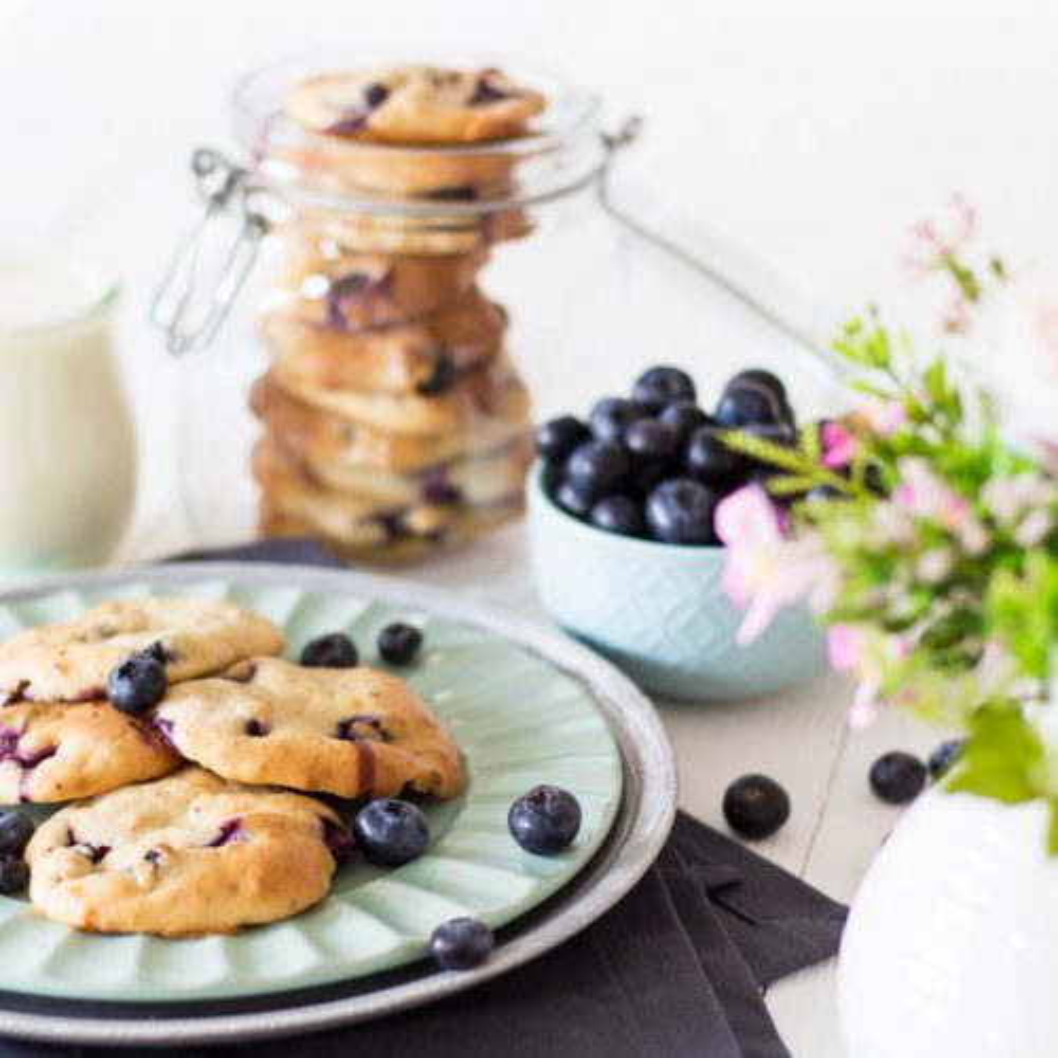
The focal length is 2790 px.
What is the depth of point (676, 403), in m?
0.743
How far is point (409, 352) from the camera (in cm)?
77.1
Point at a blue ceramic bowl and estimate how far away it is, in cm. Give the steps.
Position in the image: (661, 610)
Edges: (530, 542), (798, 682)
Span in the image = sqrt((798 - 530)^2 + (682 - 542)^2) = 302 px
Actual span: about 7.9 cm
Depth = focal length * actual span / span in the image = 2790 * 7.9 / 302 = 73.0 cm
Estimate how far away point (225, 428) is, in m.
0.822
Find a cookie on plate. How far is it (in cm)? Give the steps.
Position in the image: (183, 858)
Edges: (30, 866), (352, 845)
Span in the image = sqrt((352 - 30)^2 + (866 - 845)^2) = 323 px
Actual span: about 6.9 cm
Depth = focal length * actual span / span in the image = 2790 * 6.9 / 323 = 59.6 cm
